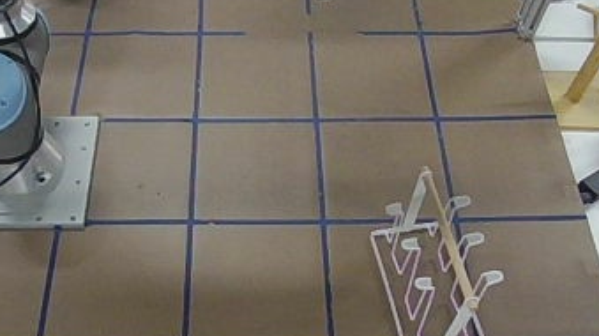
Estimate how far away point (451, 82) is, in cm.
134.7
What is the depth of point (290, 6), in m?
1.456
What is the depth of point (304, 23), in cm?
143.8
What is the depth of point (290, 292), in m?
1.112
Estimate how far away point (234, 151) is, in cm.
126.3
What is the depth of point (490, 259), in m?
1.140
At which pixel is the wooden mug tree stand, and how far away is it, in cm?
(583, 96), 139.1 cm
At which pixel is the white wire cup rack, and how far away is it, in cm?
(423, 252), 114.5 cm
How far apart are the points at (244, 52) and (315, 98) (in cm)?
20.0
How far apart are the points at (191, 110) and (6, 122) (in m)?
0.389
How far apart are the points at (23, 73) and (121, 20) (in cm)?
46.0
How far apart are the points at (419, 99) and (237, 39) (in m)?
0.411
